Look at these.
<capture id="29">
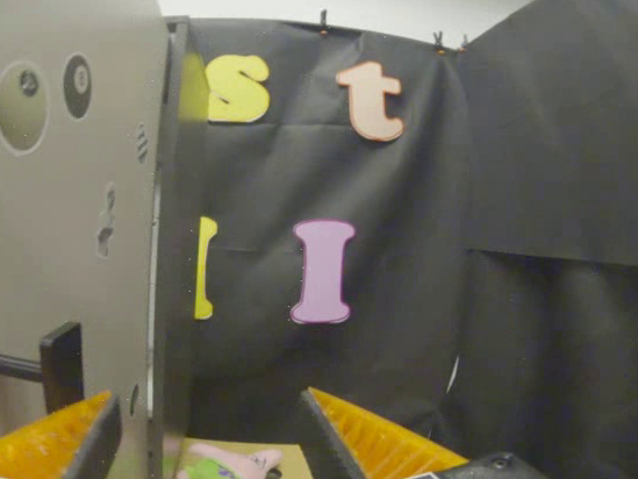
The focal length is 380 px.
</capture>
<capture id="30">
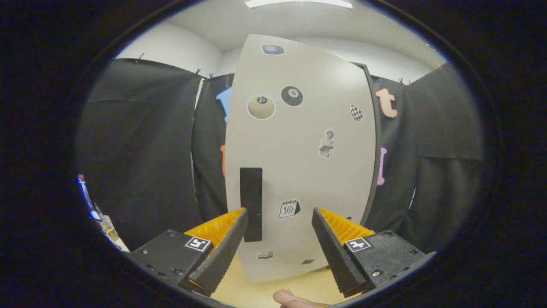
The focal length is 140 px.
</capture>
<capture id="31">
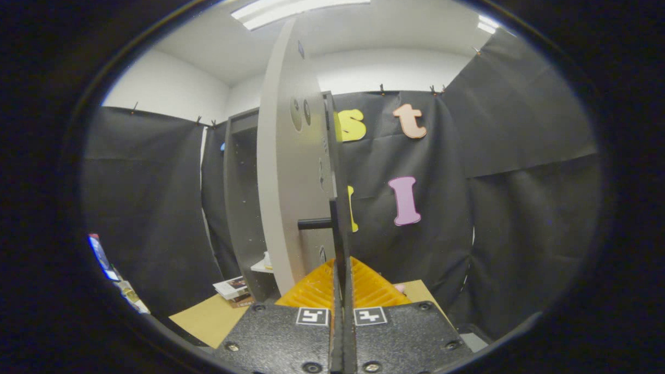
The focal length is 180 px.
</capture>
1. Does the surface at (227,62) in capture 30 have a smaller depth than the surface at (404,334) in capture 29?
No.
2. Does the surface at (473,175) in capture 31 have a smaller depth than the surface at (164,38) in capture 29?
No.
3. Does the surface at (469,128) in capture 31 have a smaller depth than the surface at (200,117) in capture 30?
Yes.
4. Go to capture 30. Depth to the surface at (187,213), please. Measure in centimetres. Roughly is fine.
Roughly 84 centimeters.
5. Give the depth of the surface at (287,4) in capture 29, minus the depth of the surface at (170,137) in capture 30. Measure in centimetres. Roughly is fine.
28 centimeters.
